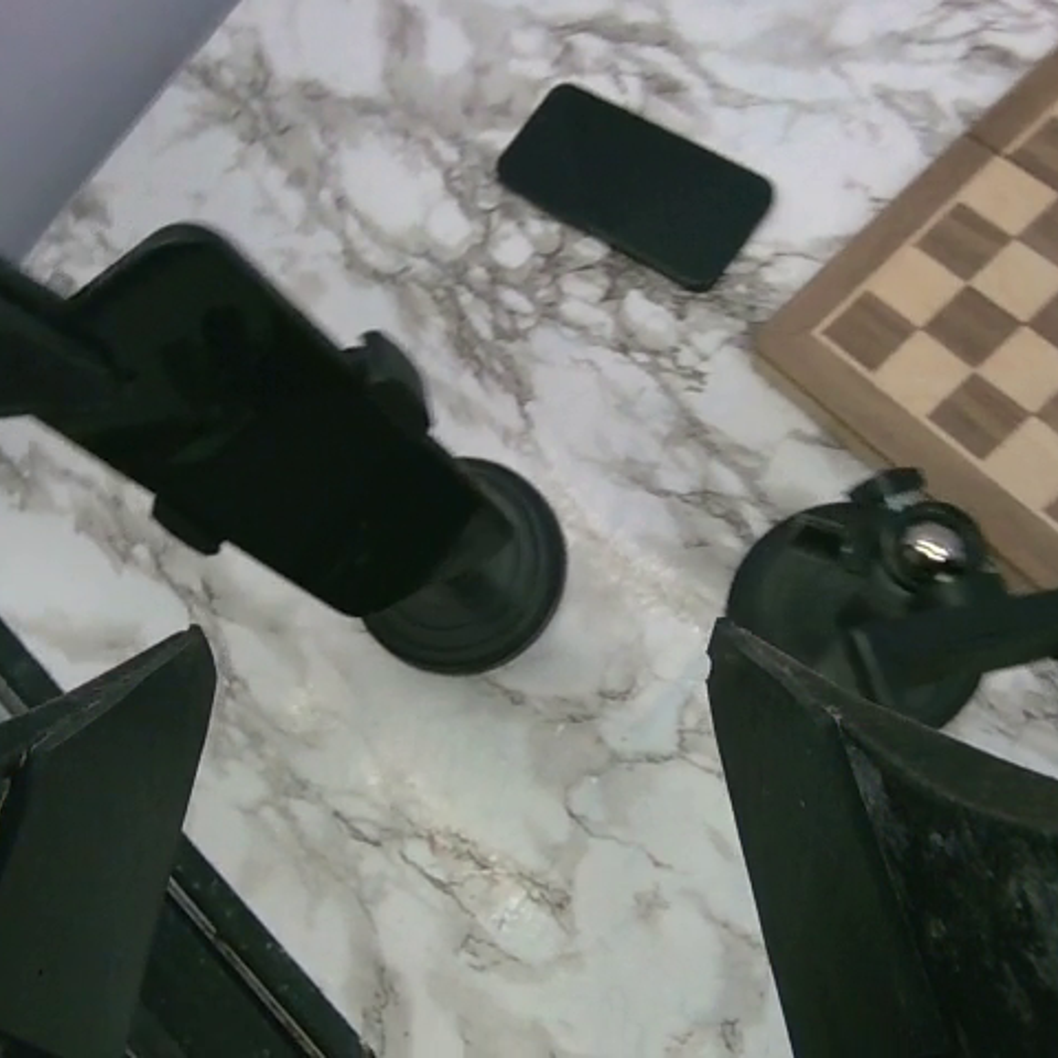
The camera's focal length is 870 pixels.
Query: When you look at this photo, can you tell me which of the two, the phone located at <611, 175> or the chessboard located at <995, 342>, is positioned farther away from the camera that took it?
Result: The phone
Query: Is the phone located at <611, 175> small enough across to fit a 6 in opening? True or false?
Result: True
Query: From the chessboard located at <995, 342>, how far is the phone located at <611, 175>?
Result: 21.4 cm
